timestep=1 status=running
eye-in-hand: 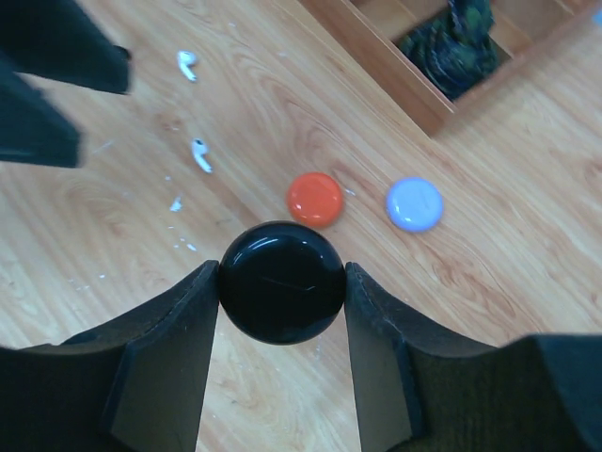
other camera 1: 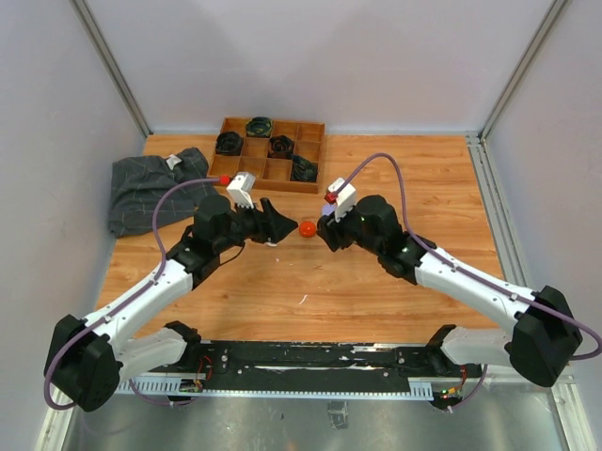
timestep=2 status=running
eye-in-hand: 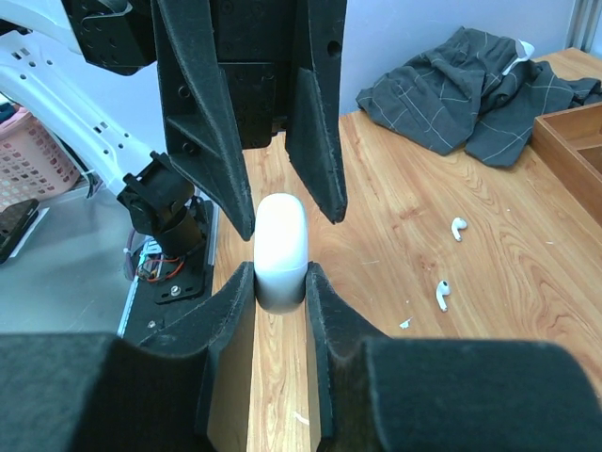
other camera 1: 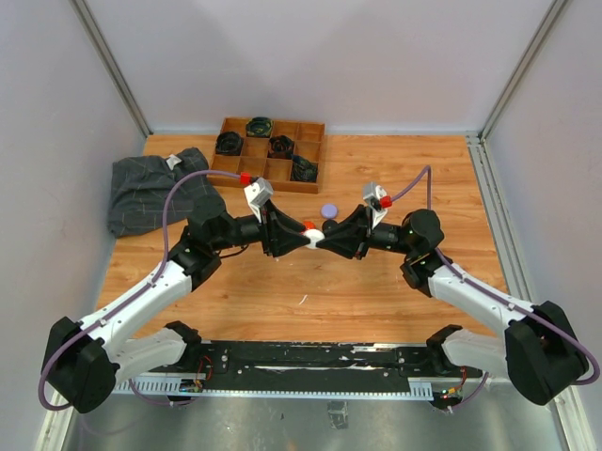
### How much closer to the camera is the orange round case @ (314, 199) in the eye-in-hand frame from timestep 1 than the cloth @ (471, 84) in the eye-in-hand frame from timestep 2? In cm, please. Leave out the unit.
24.2

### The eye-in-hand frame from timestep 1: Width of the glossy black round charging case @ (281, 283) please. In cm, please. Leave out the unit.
4.7

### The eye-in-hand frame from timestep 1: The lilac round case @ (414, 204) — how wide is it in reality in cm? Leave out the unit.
5.0

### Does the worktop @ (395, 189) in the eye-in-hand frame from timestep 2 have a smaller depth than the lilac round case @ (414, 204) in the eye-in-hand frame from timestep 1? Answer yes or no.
No.

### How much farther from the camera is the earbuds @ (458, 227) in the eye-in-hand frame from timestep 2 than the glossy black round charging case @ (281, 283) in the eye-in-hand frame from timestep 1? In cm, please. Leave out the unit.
31.7

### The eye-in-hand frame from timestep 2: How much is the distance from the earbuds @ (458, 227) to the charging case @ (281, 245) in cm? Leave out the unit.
38.0

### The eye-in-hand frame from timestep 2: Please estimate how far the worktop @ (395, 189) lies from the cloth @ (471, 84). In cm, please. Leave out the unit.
20.4

